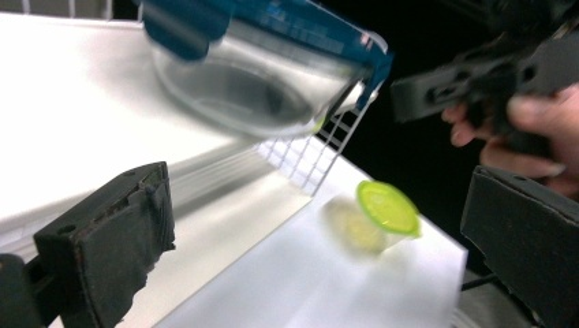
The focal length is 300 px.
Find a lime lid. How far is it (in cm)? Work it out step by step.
Location: (391, 209)
Edges: (361, 183), (420, 234)
Span in the image = sqrt((420 - 361)^2 + (234 - 183)^2) = 78 px
Actual span: about 10.8 cm
Distance from the camera = focal length * actual span / span in the image = 300 * 10.8 / 78 = 41.5 cm
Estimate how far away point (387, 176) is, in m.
1.195
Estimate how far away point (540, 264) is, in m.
0.065
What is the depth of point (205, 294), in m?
0.298
